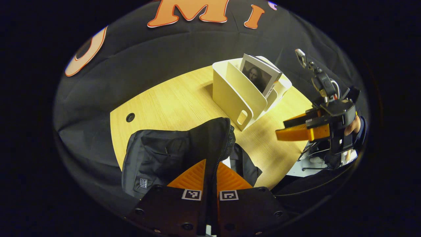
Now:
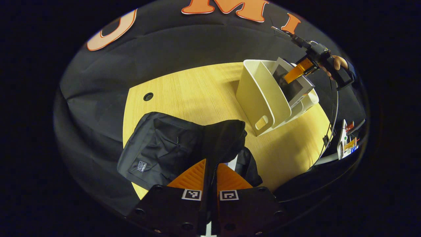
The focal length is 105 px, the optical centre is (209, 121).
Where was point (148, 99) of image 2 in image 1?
[130, 120]
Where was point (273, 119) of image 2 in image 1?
[251, 112]
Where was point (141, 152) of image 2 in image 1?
[139, 170]
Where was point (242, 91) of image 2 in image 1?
[218, 92]
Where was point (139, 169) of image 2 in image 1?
[142, 185]
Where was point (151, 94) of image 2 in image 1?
[132, 114]
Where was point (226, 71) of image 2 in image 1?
[199, 77]
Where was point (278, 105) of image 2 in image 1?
[253, 98]
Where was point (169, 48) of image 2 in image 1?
[140, 66]
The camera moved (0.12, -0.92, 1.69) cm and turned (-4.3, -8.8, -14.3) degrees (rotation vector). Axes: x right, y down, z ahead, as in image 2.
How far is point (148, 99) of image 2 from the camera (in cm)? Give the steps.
Match in image 1: (130, 120)
Lens distortion: too large to triangulate
Estimated depth ≈ 44.8 cm
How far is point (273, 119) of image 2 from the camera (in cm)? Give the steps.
Match in image 1: (251, 112)
Lens distortion: too large to triangulate
Estimated depth ≈ 24.6 cm
